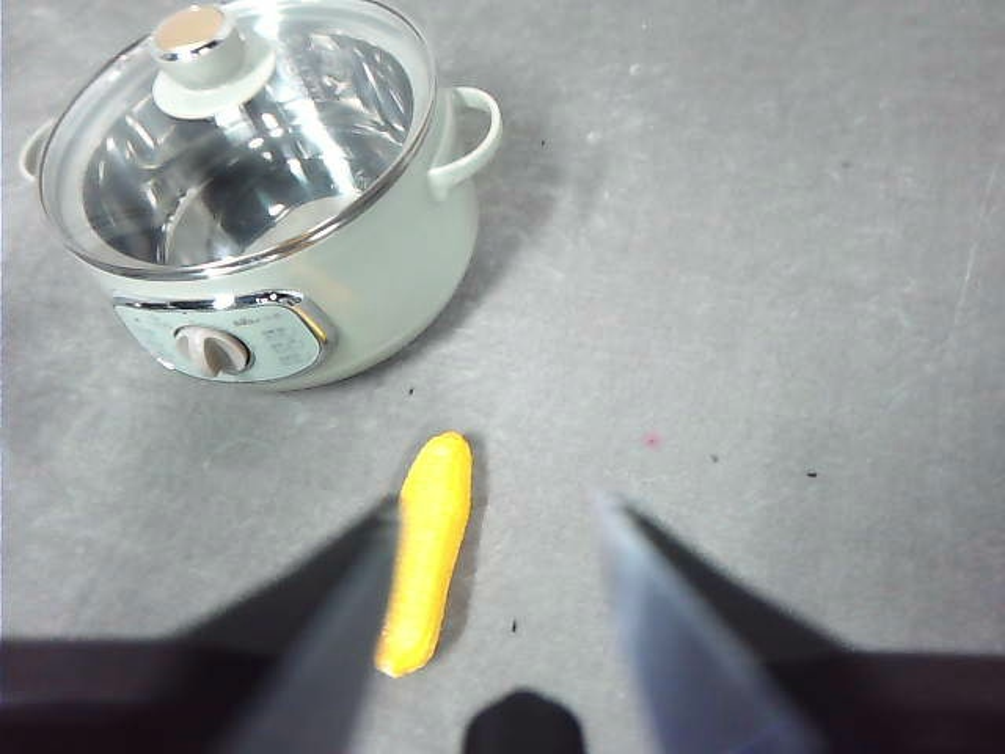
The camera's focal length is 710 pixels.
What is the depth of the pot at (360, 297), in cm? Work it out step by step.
Real size ≈ 23.9 cm
Opposite edges: (129, 329), (426, 39)
Size in pixels = √((426 − 129)² + (329 − 39)²) = 415 px
Distance = focal length × real size ÷ size in pixels = 710 × 23.9 ÷ 415 = 40.9 cm
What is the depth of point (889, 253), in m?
0.47
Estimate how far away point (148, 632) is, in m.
0.41
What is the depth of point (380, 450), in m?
0.45
